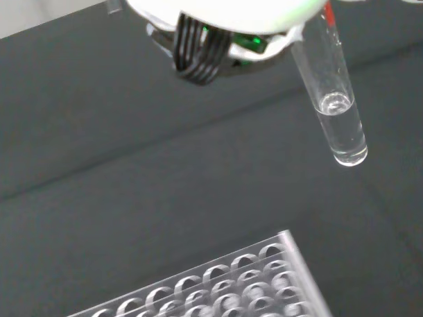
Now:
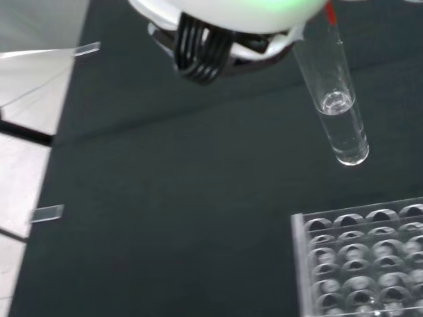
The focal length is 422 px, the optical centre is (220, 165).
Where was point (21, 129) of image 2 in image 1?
out of view
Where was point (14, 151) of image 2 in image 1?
out of view
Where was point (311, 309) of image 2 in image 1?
out of view
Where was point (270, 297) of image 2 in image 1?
out of view
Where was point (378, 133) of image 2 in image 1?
[106, 229]
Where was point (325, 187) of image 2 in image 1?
[55, 295]
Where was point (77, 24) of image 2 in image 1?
out of view
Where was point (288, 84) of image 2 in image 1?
[27, 188]
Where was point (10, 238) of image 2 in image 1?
out of view
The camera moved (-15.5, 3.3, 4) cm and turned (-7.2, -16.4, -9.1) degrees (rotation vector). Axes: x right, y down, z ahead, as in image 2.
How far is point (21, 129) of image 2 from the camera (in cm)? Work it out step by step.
Match in image 1: out of view, so can't triangulate
Depth ≈ 59.2 cm
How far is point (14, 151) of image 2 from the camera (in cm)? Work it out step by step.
Match in image 1: out of view, so can't triangulate
Depth ≈ 153.9 cm
